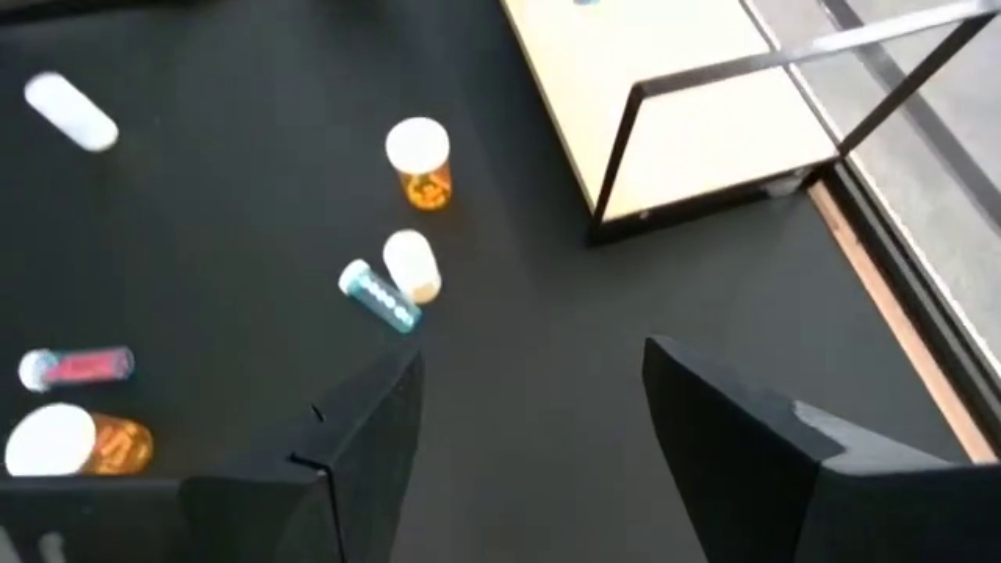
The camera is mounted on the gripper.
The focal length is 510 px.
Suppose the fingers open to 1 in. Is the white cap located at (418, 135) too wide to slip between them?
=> Yes
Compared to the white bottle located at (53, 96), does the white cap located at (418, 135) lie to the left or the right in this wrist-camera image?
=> right
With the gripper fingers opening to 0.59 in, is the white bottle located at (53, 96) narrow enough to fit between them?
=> No
